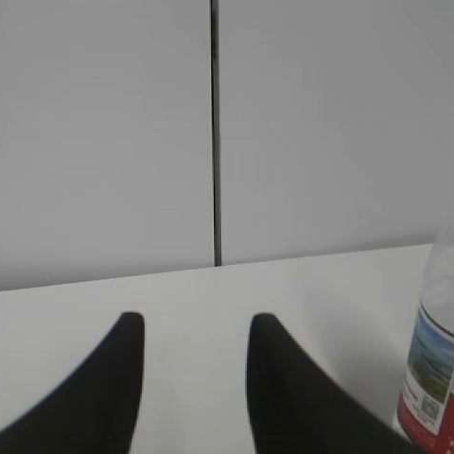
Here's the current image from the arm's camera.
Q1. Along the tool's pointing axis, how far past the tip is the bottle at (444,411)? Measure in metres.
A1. about 0.097 m

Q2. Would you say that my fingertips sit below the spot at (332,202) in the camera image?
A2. yes

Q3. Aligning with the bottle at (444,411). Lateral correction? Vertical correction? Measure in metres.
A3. right 0.132 m, then down 0.114 m

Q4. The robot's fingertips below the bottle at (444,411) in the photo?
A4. no

